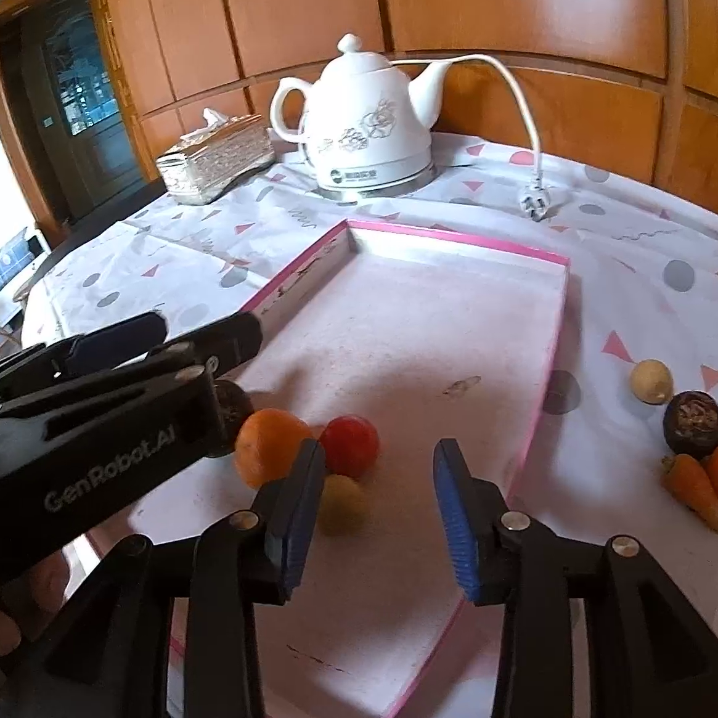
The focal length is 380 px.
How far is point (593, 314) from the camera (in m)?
0.230
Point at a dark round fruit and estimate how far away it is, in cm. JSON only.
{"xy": [693, 421], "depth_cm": 14.9}
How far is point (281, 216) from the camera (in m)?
0.399
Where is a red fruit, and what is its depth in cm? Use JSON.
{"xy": [350, 446], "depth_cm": 16.4}
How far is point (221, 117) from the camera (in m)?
0.506
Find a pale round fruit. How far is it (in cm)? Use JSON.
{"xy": [651, 381], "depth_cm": 17.3}
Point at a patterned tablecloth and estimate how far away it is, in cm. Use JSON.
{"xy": [695, 261], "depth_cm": 23.6}
